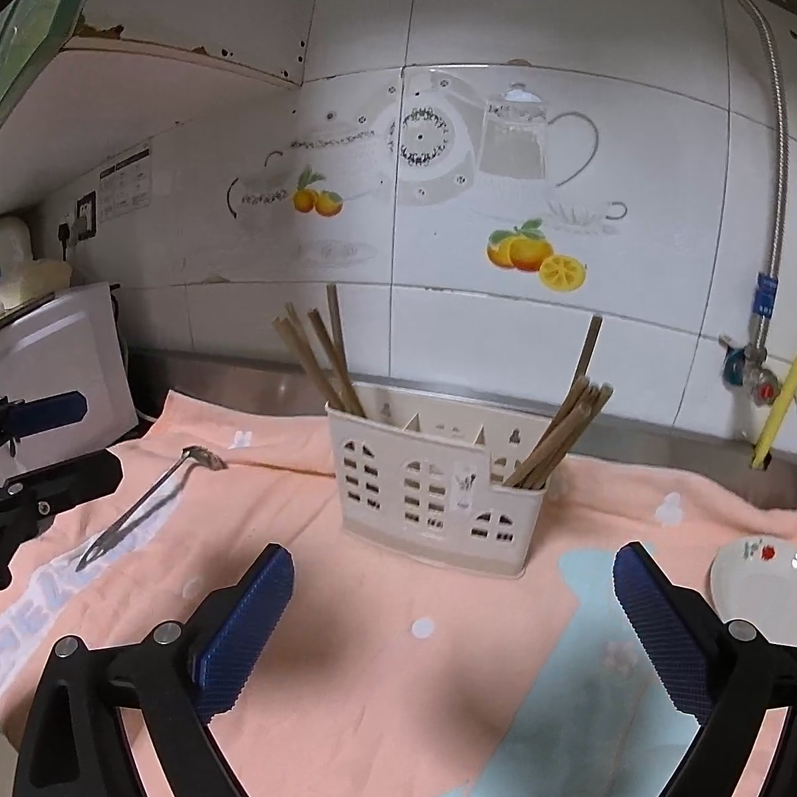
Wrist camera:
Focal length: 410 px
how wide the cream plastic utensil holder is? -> 184 mm.
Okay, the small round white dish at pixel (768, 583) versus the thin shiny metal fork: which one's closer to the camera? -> The small round white dish.
